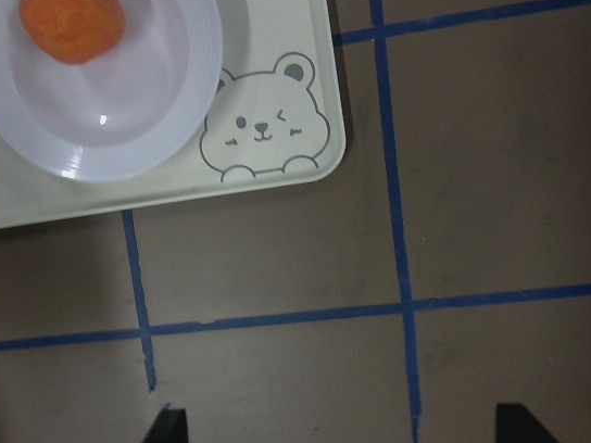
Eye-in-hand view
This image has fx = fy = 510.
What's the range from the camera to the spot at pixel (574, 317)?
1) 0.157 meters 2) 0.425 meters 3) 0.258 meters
2
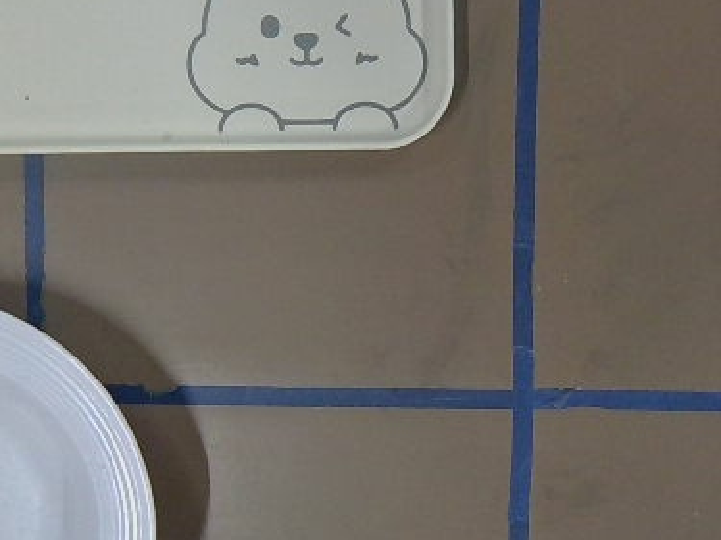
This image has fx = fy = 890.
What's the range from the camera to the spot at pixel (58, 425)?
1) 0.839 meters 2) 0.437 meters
2
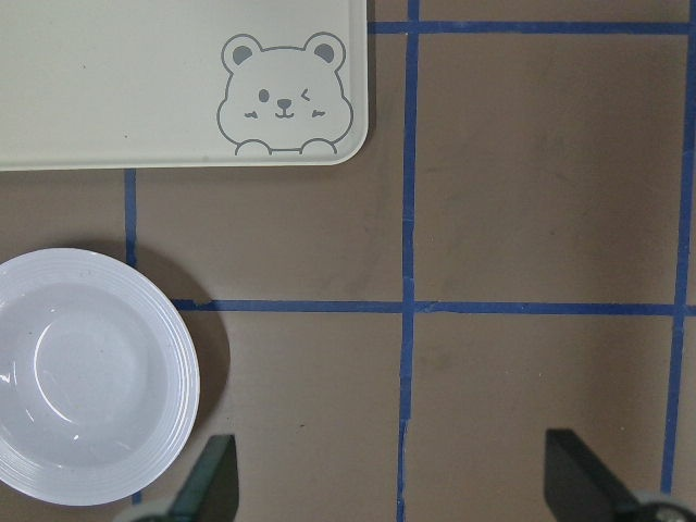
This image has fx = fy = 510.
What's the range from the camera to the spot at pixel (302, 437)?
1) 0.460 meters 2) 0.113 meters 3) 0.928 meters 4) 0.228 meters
1
